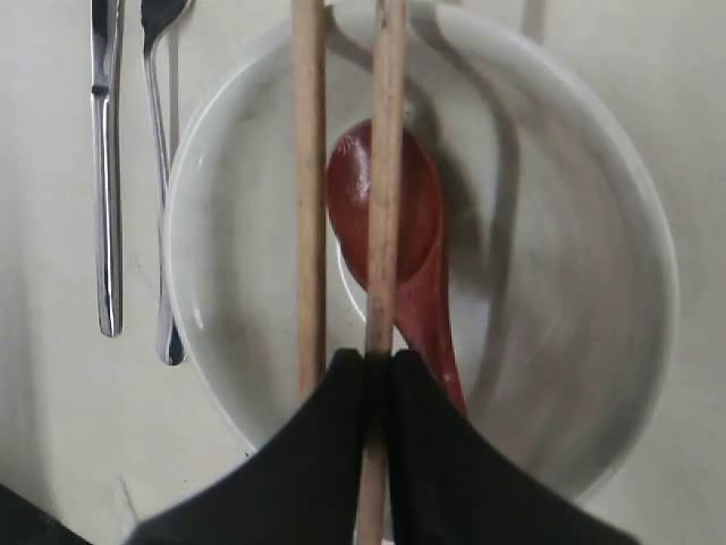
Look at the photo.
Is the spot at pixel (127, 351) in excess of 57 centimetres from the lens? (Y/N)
N
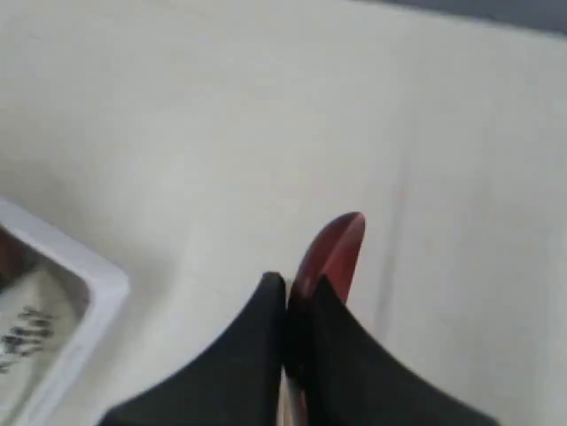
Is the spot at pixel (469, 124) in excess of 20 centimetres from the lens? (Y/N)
Y
